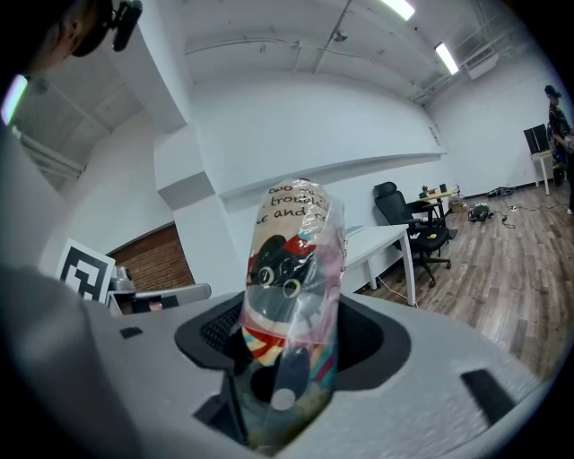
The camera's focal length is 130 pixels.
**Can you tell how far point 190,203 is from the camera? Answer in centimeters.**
About 95.1 centimeters from the camera.

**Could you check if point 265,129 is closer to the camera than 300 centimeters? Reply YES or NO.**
YES

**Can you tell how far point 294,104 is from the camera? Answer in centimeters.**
Roughly 124.6 centimeters from the viewpoint.

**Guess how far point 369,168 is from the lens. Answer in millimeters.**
It's roughly 1577 millimeters from the lens.

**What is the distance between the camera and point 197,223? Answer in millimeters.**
The depth is 956 millimeters.

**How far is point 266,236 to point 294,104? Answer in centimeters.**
182.9 centimeters or so.

